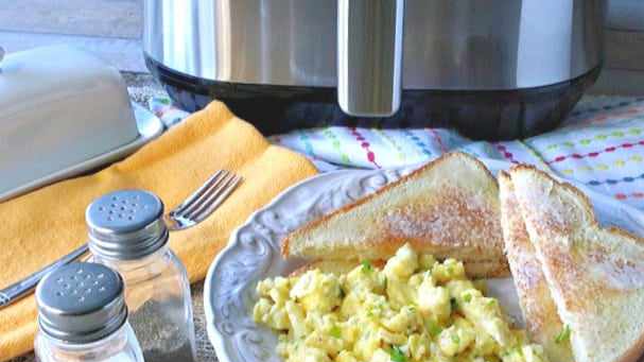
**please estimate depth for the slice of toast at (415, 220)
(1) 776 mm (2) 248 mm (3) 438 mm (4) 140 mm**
(1) 776 mm

